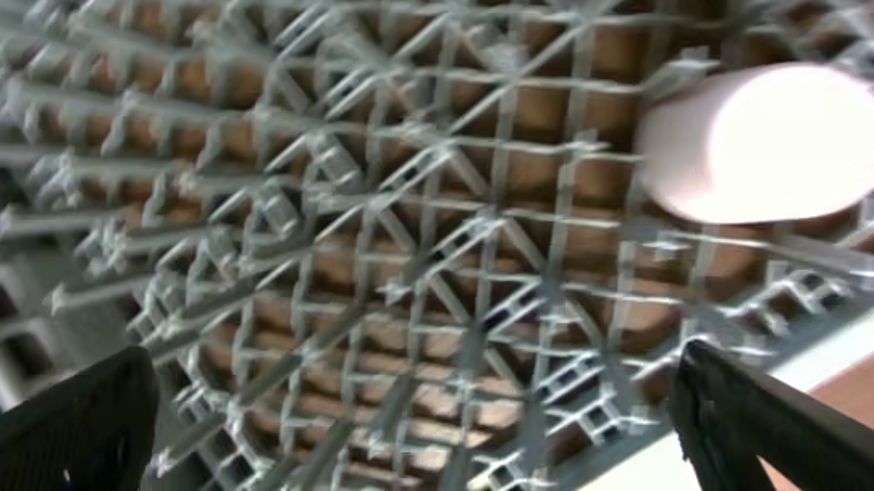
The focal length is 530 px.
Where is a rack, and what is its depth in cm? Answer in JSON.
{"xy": [299, 235], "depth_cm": 33.1}
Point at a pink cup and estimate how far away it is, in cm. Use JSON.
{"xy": [766, 139], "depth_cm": 18.9}
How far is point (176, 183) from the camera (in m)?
0.36
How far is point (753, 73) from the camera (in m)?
0.20
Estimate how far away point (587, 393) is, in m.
0.30
